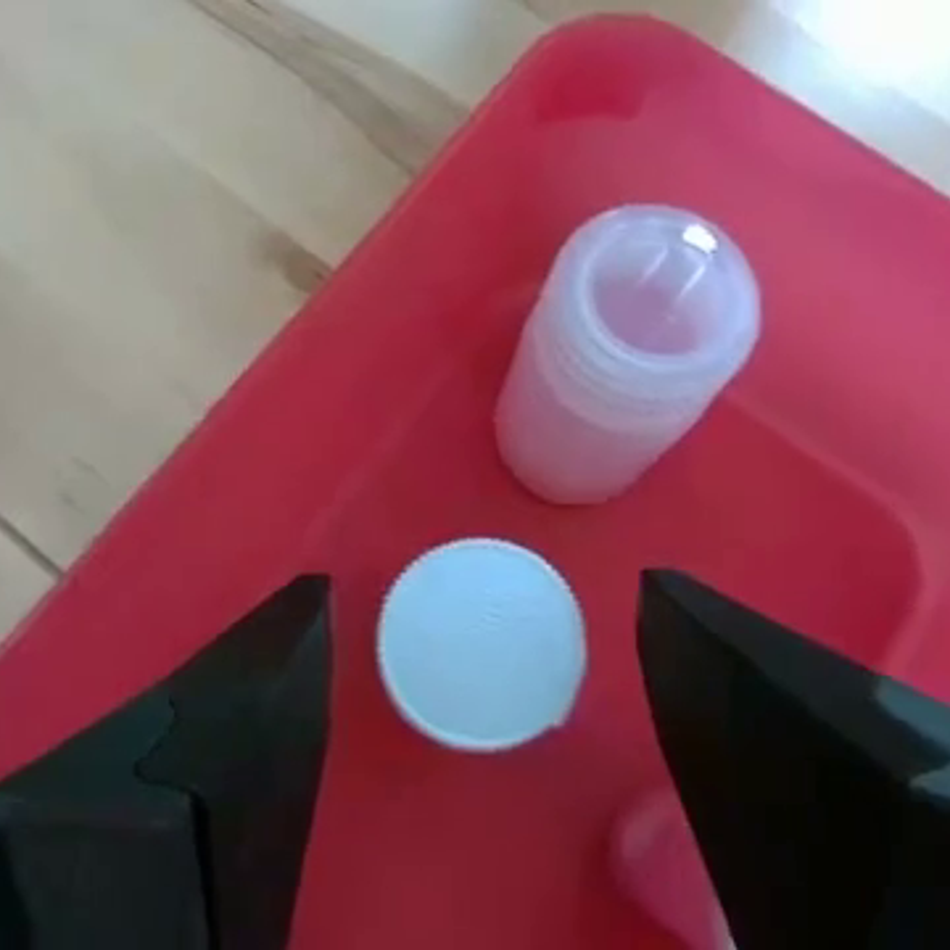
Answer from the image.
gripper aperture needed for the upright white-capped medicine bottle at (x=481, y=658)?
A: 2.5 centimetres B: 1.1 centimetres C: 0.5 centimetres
A: 2.5 centimetres

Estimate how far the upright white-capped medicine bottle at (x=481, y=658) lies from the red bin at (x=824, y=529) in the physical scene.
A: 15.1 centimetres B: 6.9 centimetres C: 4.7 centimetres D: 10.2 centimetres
D: 10.2 centimetres

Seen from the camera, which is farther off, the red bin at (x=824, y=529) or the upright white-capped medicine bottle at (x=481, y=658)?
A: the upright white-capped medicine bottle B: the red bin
B: the red bin

